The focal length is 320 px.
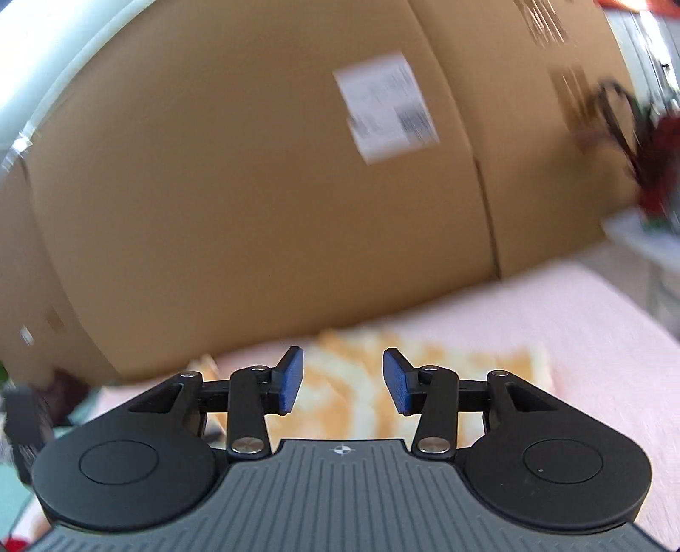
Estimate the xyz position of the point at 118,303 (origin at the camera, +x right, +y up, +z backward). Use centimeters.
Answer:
(-34.3, -3.8, -39.4)

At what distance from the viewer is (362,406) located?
10.79 inches

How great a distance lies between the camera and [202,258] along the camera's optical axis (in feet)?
1.166

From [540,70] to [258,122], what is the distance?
324mm

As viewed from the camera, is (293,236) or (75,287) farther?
(75,287)

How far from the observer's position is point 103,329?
416mm

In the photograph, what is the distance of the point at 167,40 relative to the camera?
0.832 feet

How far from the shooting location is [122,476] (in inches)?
1.53

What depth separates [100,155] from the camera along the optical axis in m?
0.309

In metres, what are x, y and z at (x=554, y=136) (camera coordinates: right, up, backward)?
(0.243, 0.163, -0.274)

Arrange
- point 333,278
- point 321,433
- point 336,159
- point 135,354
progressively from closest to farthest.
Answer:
point 321,433, point 336,159, point 333,278, point 135,354

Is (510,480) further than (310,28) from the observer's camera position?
No

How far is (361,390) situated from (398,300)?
121mm

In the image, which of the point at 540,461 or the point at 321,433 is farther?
the point at 321,433

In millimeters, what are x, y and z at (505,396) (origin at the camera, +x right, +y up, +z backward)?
(44, -32, -73)

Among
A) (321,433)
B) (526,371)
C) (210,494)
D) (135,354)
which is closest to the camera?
(210,494)

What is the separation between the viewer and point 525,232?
1.050 ft

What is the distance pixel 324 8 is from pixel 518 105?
23.0 cm

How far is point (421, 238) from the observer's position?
1.081ft

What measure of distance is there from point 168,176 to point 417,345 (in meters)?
0.346

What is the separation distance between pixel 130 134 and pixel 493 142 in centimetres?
42.4

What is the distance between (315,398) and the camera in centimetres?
30.9

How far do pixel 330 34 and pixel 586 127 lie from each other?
31.8cm
